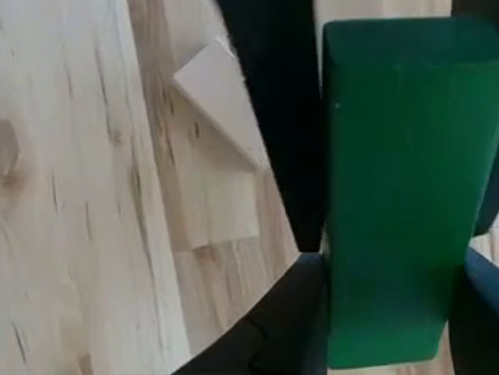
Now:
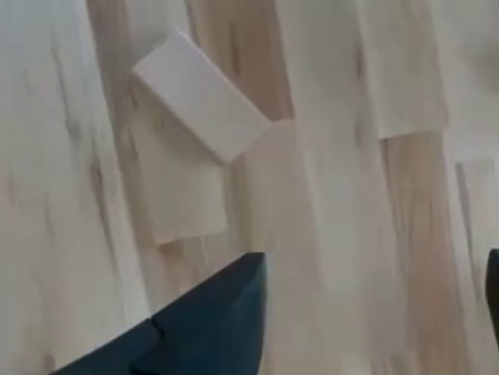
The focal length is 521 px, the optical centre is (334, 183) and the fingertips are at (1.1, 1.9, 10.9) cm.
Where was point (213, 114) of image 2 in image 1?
[247, 120]
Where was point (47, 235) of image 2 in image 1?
[86, 237]
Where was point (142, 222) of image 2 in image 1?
[178, 226]
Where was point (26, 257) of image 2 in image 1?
[66, 259]
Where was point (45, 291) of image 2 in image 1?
[83, 292]
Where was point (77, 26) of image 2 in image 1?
[120, 35]
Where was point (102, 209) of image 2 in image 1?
[140, 213]
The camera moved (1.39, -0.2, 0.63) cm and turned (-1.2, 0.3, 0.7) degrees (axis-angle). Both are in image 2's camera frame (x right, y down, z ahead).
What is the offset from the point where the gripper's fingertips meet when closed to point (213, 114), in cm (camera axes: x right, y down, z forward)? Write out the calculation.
Match in image 1: (247, 120)
Lens distortion: small
Corrected for the turn = (247, 120) rotated by (1.2, -0.3, -0.7) degrees = (243, 110)
Parallax in x = 243 − 213 = 30 px
Pixels from centre = 243 − 334 = -91 px
Depth = (focal length × move right − pixels from centre × move ahead) ÷ parallax = (521 × 1.39 − (-91) × 0.63) ÷ 30 = (724.19 − (-57.33)) ÷ 30 = 781.52 ÷ 30 = 26.1 cm
Right of the camera = (x − centre x) × depth ÷ focal length = (213 − 334) × 26.1 ÷ 521 = -6.1 cm
Down from the camera = (y − centre y) × depth ÷ focal length = (114 − 183) × 26.1 ÷ 521 = -3.5 cm
From the fingertips = (right, down, depth) − fingertips = (-6.1, -3.5, 26.1) − (1.1, 1.9, 10.9) = (-7.2, -5.4, 15.2) cm
Between the fingers? no
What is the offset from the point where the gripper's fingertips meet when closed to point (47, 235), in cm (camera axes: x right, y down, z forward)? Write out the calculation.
Match in image 1: (86, 237)
Lens distortion: small
Corrected for the turn = (86, 237) rotated by (1.2, -0.3, -0.7) degrees = (84, 229)
Parallax in x = 84 − 47 = 37 px
Pixels from centre = 84 − 334 = -250 px
Depth = (focal length × move right − pixels from centre × move ahead) ÷ parallax = (521 × 1.39 − (-250) × 0.63) ÷ 37 = (724.19 − (-157.5)) ÷ 37 = 881.69 ÷ 37 = 23.8 cm
Right of the camera ≈ -13.3 cm
Down from the camera ≈ 2.4 cm
From the fingertips = (right, down, depth) − fingertips = (-13.3, 2.4, 23.8) − (1.1, 1.9, 10.9) = (-14.4, 0.5, 12.9) cm
Between the fingers? no
